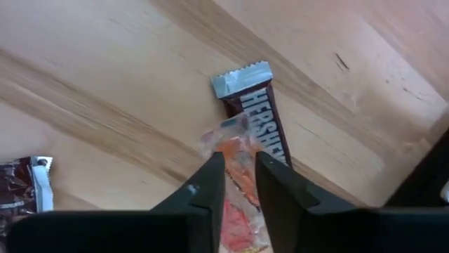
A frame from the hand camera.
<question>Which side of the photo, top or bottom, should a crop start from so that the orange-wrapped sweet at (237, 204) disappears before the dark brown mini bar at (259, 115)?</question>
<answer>Bottom</answer>
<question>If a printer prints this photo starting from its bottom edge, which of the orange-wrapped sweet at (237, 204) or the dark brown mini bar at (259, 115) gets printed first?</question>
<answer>The orange-wrapped sweet</answer>
